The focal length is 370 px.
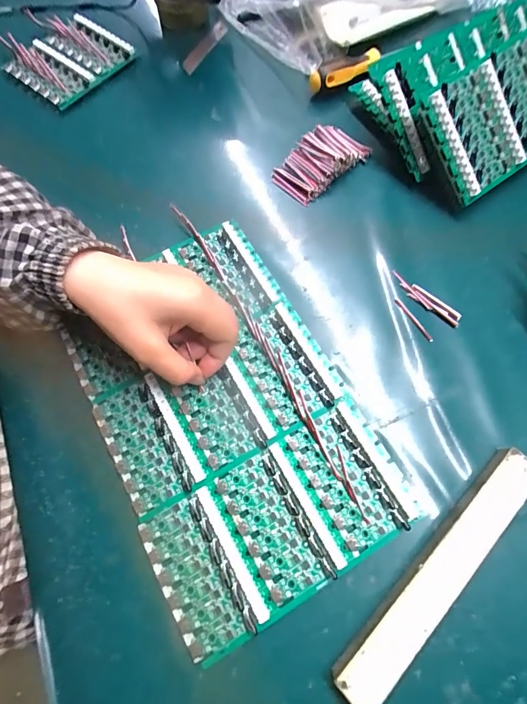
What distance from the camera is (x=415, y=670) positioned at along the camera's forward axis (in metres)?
0.241

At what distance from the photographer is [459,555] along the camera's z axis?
0.249m

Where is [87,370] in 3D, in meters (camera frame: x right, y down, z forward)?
(-0.150, 0.016, 0.312)

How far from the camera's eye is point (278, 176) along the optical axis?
382 millimetres

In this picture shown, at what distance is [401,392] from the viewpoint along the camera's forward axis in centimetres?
30.7

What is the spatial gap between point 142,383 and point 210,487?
0.102m

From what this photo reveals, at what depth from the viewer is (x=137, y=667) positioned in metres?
0.246

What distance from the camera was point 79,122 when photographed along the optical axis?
438 mm

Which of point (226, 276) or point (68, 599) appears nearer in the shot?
point (68, 599)

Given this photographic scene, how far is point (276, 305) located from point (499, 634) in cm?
28.6

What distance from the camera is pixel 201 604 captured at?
25.6 centimetres

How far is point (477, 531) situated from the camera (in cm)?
25.4

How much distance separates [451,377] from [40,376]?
35.0cm

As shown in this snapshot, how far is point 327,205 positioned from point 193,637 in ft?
1.251

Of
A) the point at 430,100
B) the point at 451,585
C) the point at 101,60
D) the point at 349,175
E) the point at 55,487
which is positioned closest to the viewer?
the point at 451,585

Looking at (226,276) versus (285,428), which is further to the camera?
(226,276)

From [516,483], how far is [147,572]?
272mm

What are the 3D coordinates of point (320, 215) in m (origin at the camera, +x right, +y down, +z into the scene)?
(0.058, -0.138, 0.371)

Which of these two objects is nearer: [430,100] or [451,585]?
[451,585]

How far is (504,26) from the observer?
344 millimetres

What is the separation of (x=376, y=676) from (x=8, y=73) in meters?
0.663

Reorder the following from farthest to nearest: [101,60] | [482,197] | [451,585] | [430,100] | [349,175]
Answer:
1. [101,60]
2. [349,175]
3. [482,197]
4. [430,100]
5. [451,585]

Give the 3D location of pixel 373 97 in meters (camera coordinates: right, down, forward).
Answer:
(0.115, -0.267, 0.384)
